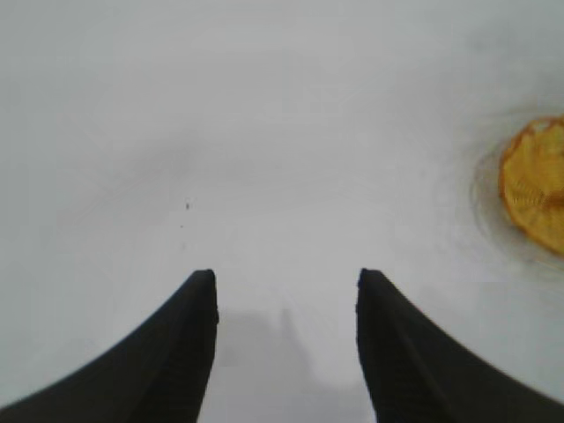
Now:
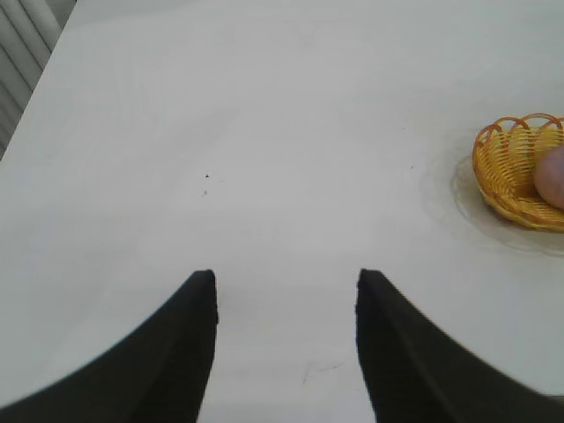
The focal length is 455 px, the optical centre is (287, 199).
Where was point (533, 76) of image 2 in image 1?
out of view
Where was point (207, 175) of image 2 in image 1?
[188, 205]
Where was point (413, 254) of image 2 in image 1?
[427, 289]
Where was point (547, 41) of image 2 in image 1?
out of view
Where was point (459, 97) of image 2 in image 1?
[482, 60]
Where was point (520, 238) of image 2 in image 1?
[547, 258]
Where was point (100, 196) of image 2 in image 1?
[72, 244]
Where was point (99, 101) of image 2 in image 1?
[47, 111]
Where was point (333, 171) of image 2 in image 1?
[333, 186]
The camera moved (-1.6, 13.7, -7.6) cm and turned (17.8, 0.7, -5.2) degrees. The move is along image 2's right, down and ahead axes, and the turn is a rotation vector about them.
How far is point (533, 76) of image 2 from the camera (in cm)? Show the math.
Match in image 1: out of view, so can't triangulate
Depth by eye ~ 53.0 cm
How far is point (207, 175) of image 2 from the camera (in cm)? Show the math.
Match in image 1: (188, 205)
Lens distortion: small
Corrected for the turn = (188, 205) rotated by (-17.8, -0.7, 5.2) degrees = (170, 342)
Disparity in y = 342 - 175 = 167 px
Pixels from centre = 342 - 199 = 143 px
Depth = (focal length * move down - pixels from centre * move ahead) / disparity = (455 * 13.7 - 143 * (-7.6)) / 167 = (6233.5 - (-1086.8)) / 167 = 7320.3 / 167 = 43.8 cm
